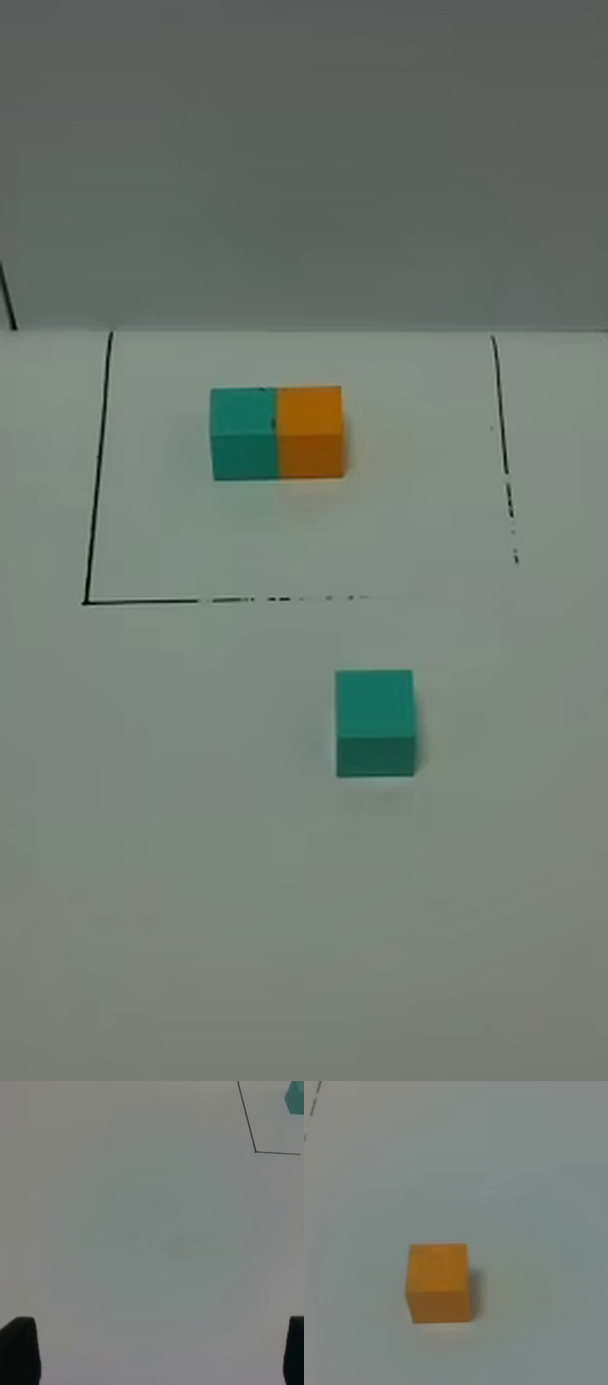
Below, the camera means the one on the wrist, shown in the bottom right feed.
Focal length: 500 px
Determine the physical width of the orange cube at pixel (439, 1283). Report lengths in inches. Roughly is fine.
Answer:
~2 in.
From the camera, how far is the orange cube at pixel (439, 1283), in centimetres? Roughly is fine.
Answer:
~36 cm.
